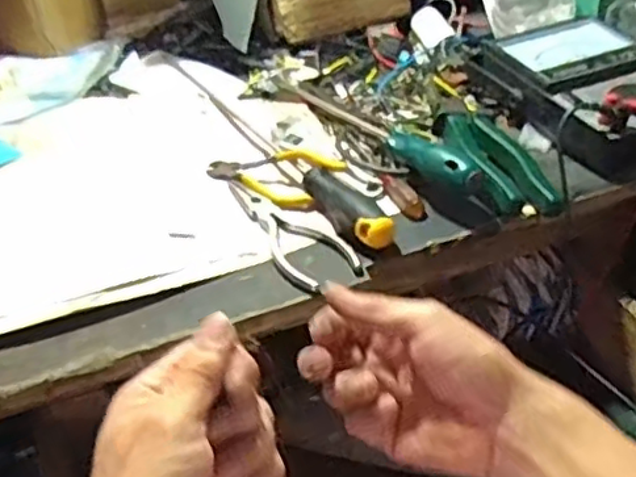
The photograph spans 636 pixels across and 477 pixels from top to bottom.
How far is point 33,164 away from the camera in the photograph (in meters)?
0.676

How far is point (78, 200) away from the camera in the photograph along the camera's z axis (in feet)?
2.054

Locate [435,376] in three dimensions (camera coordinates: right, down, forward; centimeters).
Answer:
(6.3, 7.5, 40.5)

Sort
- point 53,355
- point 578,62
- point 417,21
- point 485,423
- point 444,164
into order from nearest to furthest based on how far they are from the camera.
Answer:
point 485,423, point 53,355, point 444,164, point 578,62, point 417,21

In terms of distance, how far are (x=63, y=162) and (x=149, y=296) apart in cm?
22.6

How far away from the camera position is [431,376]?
40.6 cm

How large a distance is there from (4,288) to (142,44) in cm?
38.8

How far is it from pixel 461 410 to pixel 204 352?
0.476 ft

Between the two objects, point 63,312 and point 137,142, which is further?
point 137,142

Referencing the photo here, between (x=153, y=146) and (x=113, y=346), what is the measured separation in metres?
0.247

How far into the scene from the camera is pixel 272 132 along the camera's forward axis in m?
0.663

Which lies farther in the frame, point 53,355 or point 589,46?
point 589,46

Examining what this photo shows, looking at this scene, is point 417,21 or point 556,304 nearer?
point 556,304

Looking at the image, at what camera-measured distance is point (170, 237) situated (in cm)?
56.4

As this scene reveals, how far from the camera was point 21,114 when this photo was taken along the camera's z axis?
73.2 cm

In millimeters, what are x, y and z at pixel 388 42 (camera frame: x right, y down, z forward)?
(68, -190, 747)

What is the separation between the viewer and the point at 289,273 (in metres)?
0.503

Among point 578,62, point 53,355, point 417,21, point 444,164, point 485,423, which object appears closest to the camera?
point 485,423

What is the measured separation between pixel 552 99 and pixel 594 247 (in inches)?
4.84

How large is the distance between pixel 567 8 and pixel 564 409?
48.3 cm

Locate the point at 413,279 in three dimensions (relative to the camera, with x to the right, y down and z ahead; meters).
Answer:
(0.066, 0.029, 0.526)

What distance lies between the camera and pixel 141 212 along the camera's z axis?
1.963ft

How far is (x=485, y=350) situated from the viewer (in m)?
0.401
